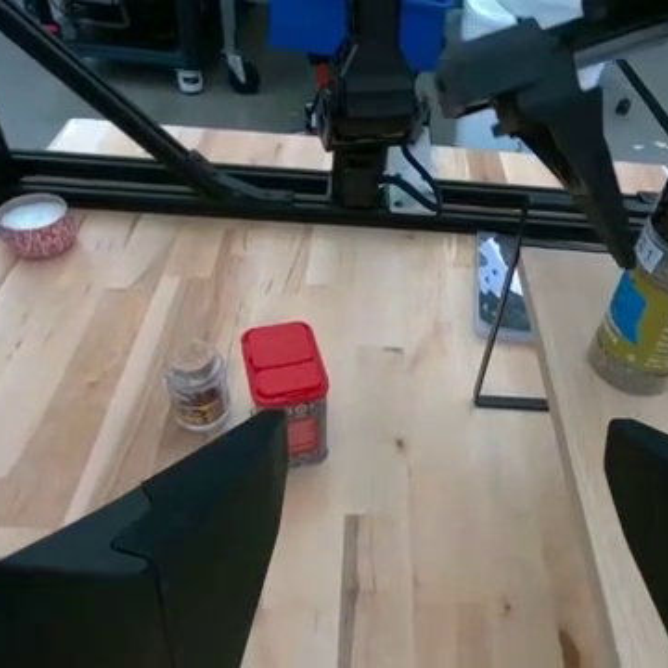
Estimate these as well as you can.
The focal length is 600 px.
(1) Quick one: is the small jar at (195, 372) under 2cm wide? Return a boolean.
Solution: false
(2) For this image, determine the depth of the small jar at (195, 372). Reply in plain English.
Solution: Looks like 40.2cm.
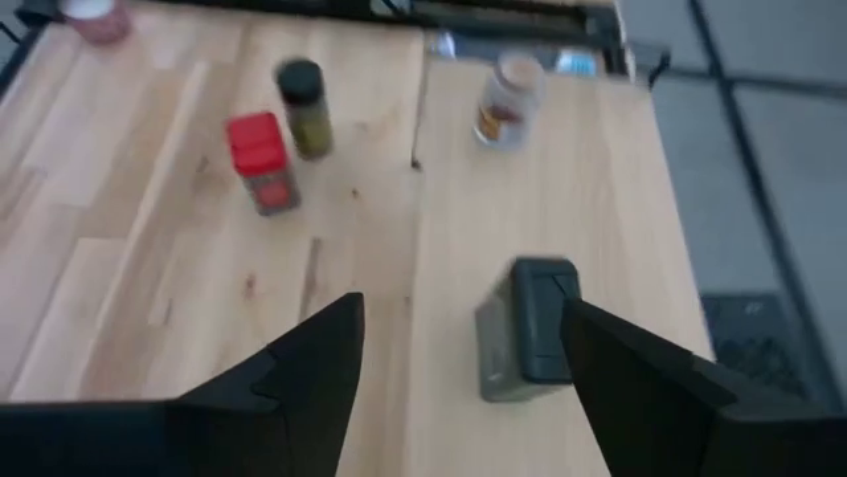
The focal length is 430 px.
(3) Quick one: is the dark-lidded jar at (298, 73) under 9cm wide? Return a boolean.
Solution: true
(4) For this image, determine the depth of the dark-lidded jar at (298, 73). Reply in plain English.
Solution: Looks like 39.4cm.
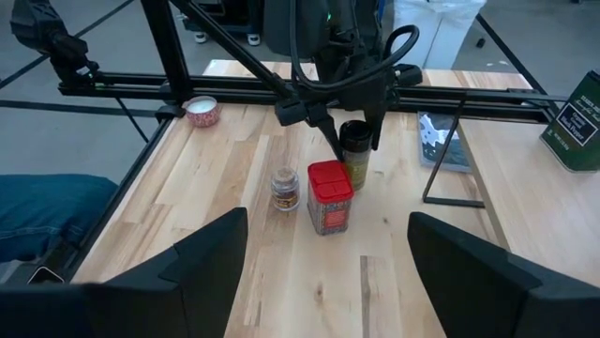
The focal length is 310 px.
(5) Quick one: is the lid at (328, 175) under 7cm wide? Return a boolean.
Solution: true
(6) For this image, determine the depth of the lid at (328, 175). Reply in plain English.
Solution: Looks like 38.9cm.
